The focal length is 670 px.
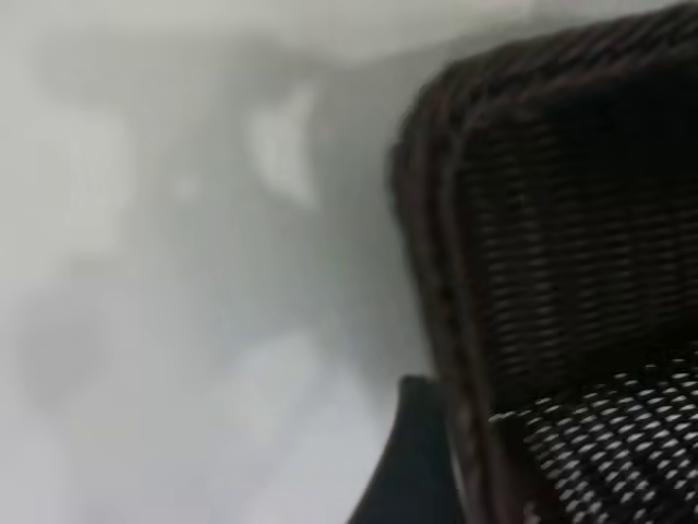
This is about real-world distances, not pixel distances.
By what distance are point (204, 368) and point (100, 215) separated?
79mm

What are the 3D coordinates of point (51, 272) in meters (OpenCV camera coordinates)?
(-0.123, 0.001, 0.272)

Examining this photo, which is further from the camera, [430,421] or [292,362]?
[292,362]

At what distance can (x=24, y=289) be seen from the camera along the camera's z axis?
0.271 metres

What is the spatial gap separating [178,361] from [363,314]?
3.36 inches

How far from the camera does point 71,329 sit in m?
0.279

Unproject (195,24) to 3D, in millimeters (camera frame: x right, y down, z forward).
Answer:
(-63, -96, 263)

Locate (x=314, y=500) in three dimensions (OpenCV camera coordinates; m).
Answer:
(-0.020, 0.112, 0.325)

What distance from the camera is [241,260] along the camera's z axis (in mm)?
290

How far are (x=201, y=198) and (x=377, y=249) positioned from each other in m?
0.081

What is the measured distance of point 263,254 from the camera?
292 millimetres

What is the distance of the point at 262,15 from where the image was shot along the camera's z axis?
268mm

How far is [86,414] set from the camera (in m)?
0.289

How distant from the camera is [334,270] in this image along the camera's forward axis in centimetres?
30.2

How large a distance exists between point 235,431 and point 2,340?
4.12 inches

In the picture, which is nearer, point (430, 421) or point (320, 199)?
point (430, 421)

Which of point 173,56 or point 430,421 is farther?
point 173,56

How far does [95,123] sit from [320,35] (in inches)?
3.78

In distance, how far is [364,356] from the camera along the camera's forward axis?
315mm

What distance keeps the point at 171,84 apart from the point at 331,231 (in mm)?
89

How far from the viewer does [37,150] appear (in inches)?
10.22
